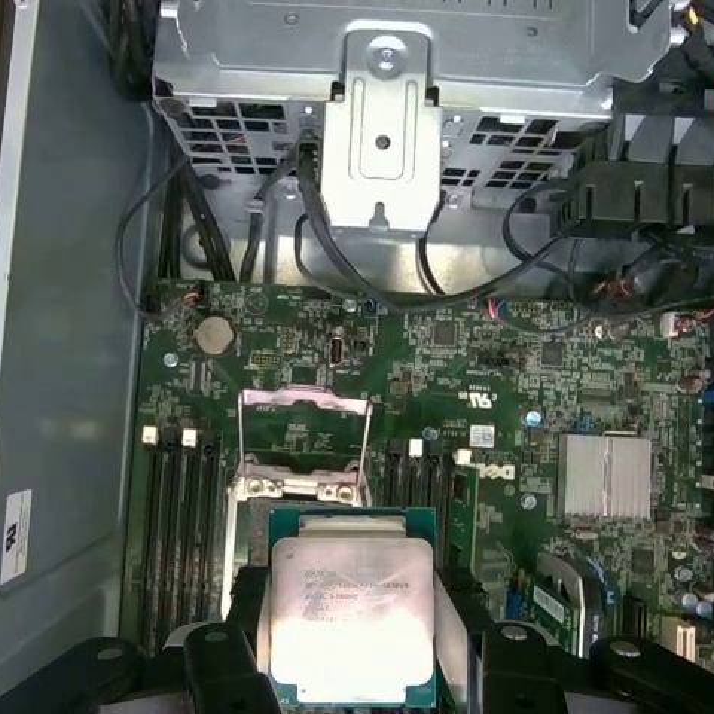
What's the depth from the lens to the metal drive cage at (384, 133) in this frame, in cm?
24.0 centimetres

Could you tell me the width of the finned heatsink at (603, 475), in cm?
4.6 centimetres

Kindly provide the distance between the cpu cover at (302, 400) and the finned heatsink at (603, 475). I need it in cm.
15.9 centimetres

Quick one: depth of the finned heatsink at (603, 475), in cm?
29.9 centimetres

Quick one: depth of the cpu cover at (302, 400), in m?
0.315 metres

